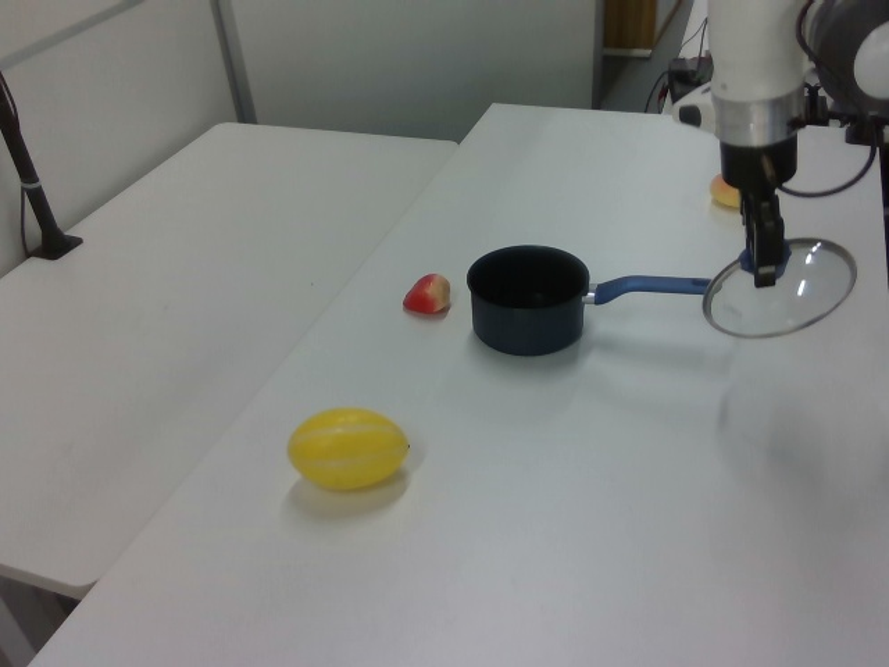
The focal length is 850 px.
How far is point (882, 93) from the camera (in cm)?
70.5
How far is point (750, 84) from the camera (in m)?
0.80
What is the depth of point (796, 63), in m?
0.80
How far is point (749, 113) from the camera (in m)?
0.82
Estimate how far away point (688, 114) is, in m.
0.89
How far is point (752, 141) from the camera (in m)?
0.83
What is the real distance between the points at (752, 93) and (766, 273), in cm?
21.1
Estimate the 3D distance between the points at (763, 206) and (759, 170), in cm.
4.3
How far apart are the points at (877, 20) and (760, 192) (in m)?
0.22
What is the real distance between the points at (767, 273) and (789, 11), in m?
0.28
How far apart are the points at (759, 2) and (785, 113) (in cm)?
11.5
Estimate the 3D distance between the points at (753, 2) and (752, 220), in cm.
23.8
